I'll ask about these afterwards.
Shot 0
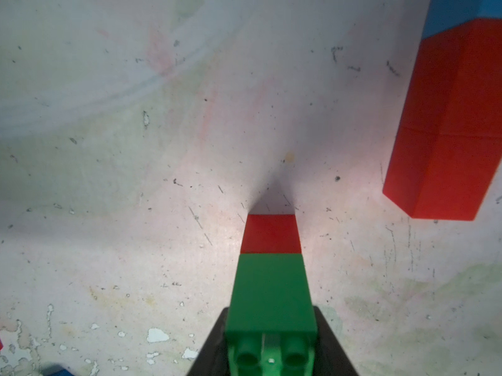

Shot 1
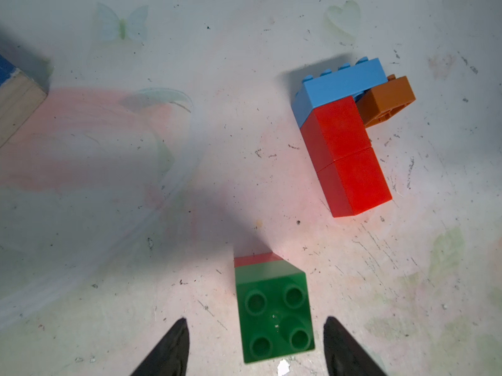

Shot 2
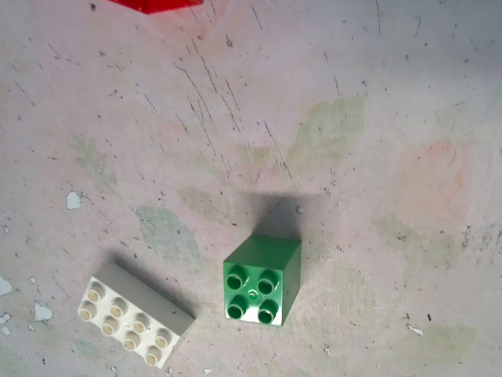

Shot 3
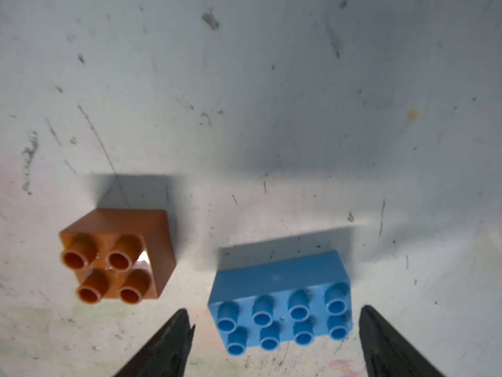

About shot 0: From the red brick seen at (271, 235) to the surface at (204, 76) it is 8.9 cm.
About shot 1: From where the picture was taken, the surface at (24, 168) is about 16.0 cm away.
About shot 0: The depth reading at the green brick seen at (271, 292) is 8.1 cm.
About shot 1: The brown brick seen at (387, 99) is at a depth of 15.7 cm.
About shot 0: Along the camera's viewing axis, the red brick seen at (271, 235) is 11.7 cm out.
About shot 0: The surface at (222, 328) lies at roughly 7.8 cm from the camera.
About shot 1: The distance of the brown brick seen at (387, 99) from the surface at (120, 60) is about 20.9 cm.
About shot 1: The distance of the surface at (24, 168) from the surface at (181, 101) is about 12.2 cm.
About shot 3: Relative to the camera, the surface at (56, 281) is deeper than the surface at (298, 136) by 3.6 cm.
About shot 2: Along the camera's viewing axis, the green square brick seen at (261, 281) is 16.9 cm out.
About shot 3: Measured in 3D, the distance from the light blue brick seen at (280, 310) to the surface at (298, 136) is 7.3 cm.
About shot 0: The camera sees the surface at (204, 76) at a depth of 11.9 cm.
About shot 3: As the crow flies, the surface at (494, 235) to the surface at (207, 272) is 14.8 cm.
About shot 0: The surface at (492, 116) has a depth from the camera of 8.5 cm.
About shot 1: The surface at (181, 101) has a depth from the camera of 17.7 cm.
